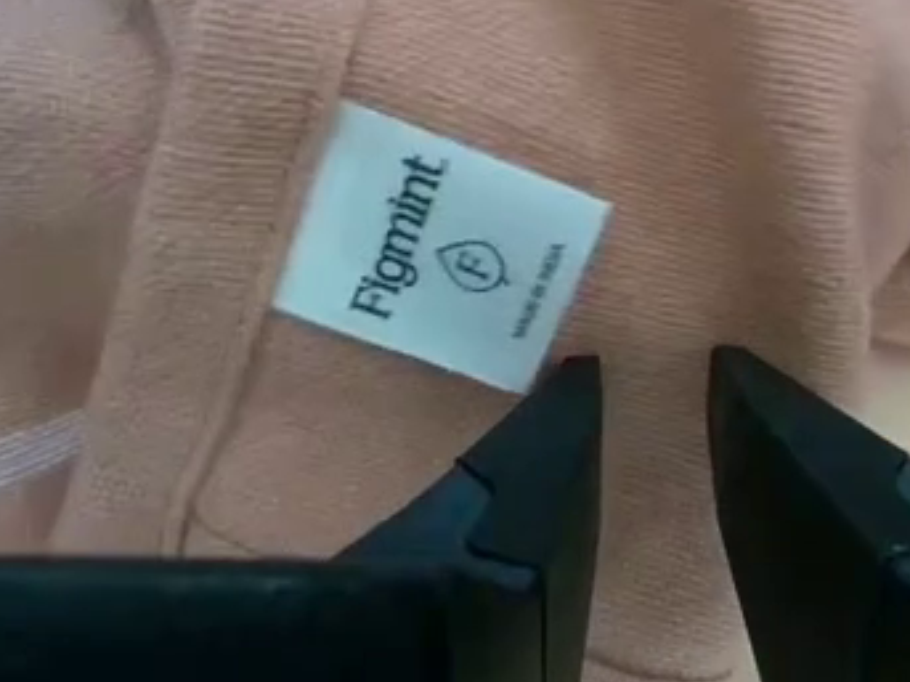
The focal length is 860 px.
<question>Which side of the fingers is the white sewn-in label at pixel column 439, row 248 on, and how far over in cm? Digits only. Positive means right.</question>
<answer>-2.8</answer>
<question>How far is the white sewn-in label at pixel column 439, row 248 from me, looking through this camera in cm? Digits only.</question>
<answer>10.4</answer>
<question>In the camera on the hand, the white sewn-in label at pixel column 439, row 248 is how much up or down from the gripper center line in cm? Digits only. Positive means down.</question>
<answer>-1.9</answer>
